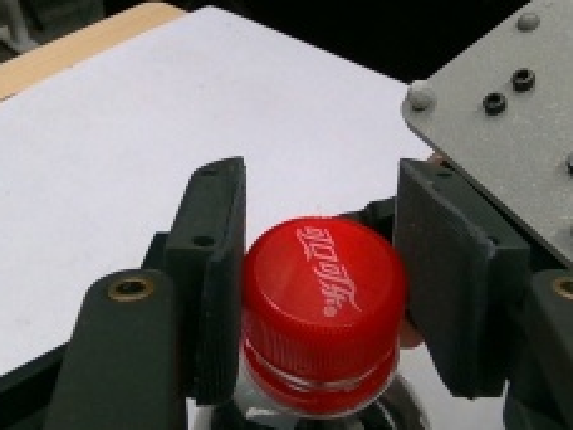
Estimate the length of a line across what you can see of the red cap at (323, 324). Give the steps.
True span: about 3.5 cm
Opposite edges: (319, 418), (328, 217)
Apparent span = sqrt((328 - 319)^2 + (418 - 217)^2) = 201 px
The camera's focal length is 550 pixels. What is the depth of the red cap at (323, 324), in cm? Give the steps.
Distance = focal length * true span / apparent span = 550 * 3.5 / 201 = 9.6 cm
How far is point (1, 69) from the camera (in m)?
0.559
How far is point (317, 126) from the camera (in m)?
0.483
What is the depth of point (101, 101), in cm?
49.8
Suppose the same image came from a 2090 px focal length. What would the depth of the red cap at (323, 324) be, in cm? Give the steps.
Distance = focal length * true span / apparent span = 2090 * 3.5 / 201 = 36.4 cm
